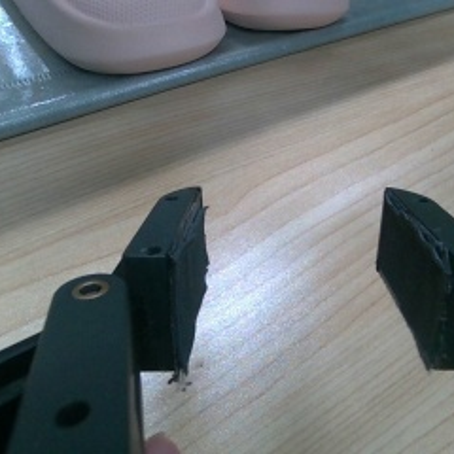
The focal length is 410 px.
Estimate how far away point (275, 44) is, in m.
0.23
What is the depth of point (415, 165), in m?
0.21
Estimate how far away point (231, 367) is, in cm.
13.8
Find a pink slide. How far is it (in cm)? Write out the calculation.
Pixel: (120, 36)
Edge pixels: (42, 36), (222, 36)
Span in pixels = 222 - 42 = 180 px
Real span ≈ 8.3 cm
Distance = focal length · real span / span in pixels = 410 · 8.3 / 180 = 18.9 cm
